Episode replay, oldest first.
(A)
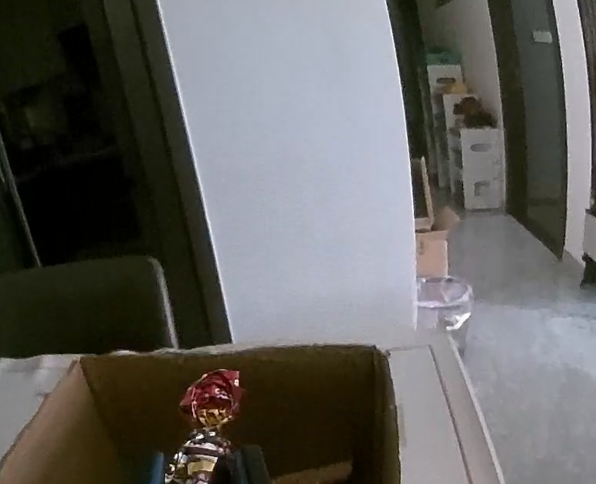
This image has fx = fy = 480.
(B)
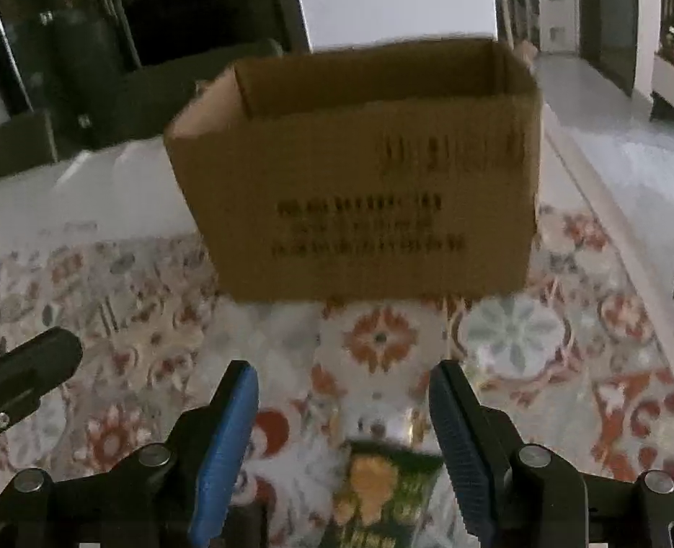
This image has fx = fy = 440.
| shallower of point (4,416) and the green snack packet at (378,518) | Point (4,416). |
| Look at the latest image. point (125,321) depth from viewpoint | 0.4 m. |
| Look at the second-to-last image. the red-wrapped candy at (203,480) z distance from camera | 0.1 m. |
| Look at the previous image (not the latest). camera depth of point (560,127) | 2.4 m. |
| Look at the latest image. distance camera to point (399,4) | 1.1 m. |
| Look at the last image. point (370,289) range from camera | 0.3 m. |
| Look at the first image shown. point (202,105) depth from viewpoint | 1.2 m. |
